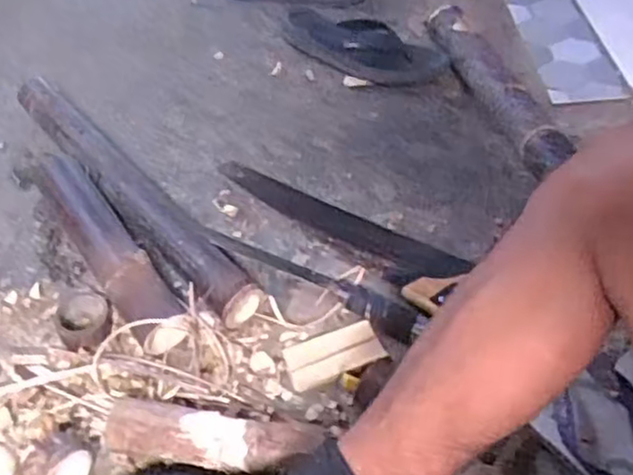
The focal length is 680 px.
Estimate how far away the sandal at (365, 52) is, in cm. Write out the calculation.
Edges: (283, 22), (444, 73)
True span ≈ 28.8 cm
Span in pixels = √((444 − 283)² + (73 − 22)²) = 169 px
Depth = focal length × true span ÷ span in pixels = 680 × 28.8 ÷ 169 = 115.9 cm
